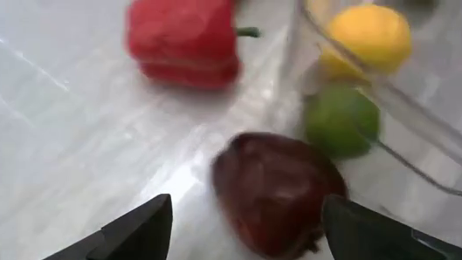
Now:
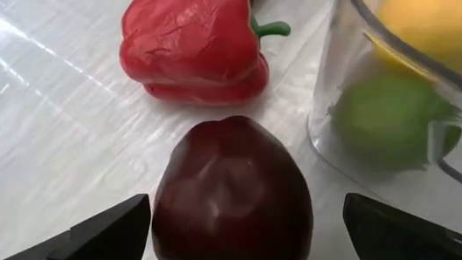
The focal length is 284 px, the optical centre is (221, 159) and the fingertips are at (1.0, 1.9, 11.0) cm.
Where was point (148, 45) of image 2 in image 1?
[154, 32]
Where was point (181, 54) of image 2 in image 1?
[180, 42]
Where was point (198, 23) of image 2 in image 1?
[196, 20]
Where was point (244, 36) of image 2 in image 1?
[228, 33]
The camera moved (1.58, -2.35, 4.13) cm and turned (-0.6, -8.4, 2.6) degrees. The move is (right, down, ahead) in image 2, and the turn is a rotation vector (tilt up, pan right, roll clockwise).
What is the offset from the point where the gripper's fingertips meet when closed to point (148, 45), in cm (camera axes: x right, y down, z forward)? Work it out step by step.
Same point in image 1: (154, 32)
Lens distortion: small
Corrected for the turn = (154, 32) rotated by (0.6, 8.4, -2.6) degrees = (191, 34)
Disparity in x = 191 - 148 = 43 px
Pixels from centre = 191 - 221 = -30 px
Depth = (focal length × move right - pixels from centre × move ahead) / disparity = (284 × 1.58 - (-30) × 4.13) / 43 = (448.72 - (-123.9)) / 43 = 572.62 / 43 = 13.3 cm
Right of the camera = (x - centre x) × depth / focal length = (148 - 221) × 13.3 / 284 = -3.4 cm
Down from the camera = (y - centre y) × depth / focal length = (45 - 159) × 13.3 / 284 = -5.3 cm
From the fingertips = (right, down, depth) - fingertips = (-3.4, -5.3, 13.3) - (1.0, 1.9, 11.0) = (-4.4, -7.2, 2.3) cm
Would closing now pinch that exact spot? no
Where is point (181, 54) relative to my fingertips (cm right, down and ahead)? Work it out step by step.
Same point in image 1: (180, 42)
Lens distortion: small
Corrected for the turn = (180, 42) rotated by (0.6, 8.4, -2.6) degrees = (217, 41)
Disparity in x = 217 - 181 = 36 px
Pixels from centre = 217 - 221 = -4 px
Depth = (focal length × move right - pixels from centre × move ahead) / disparity = (284 × 1.58 - (-4) × 4.13) / 36 = (448.72 - (-16.52)) / 36 = 465.24 / 36 = 12.9 cm
Right of the camera = (x - centre x) × depth / focal length = (181 - 221) × 12.9 / 284 = -1.8 cm
Down from the camera = (y - centre y) × depth / focal length = (54 - 159) × 12.9 / 284 = -4.8 cm
From the fingertips = (right, down, depth) - fingertips = (-1.8, -4.8, 12.9) - (1.0, 1.9, 11.0) = (-2.8, -6.7, 1.9) cm
Would closing now pinch that exact spot? no
